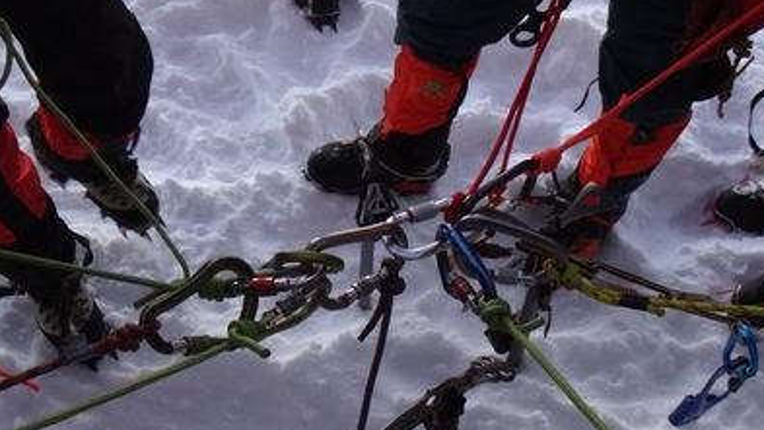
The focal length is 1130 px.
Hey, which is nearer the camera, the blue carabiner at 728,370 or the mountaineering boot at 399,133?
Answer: the blue carabiner
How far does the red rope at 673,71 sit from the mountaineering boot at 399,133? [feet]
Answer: 2.0 ft
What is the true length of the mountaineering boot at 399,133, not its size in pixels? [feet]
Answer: 1.1 ft
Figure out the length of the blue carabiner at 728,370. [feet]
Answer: 0.5 ft
